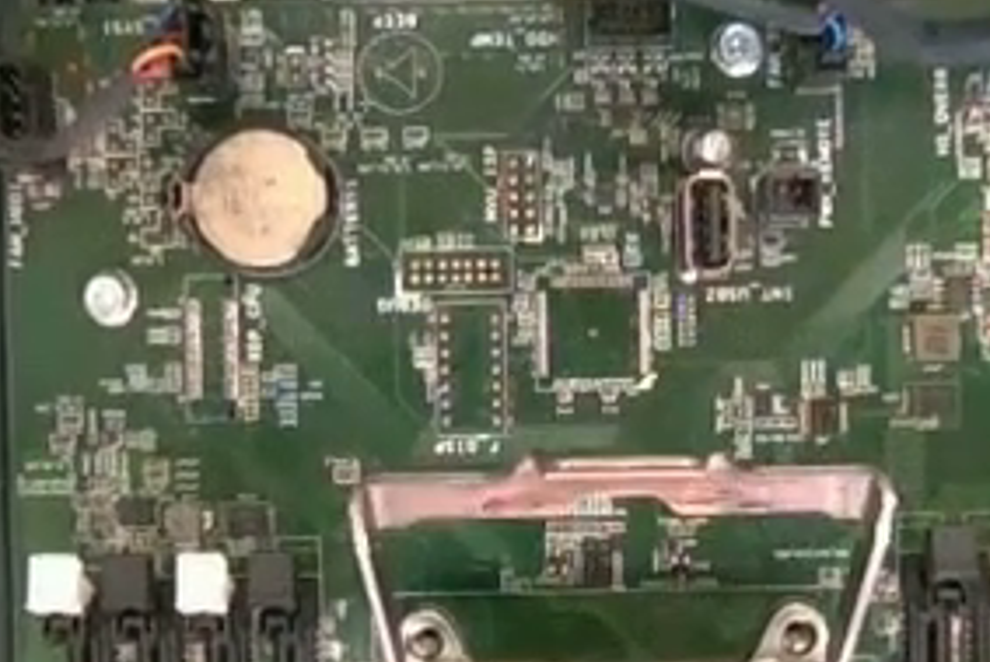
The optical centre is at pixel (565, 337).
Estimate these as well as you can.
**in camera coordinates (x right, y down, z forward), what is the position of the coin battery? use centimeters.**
(-4.5, -2.0, 20.2)

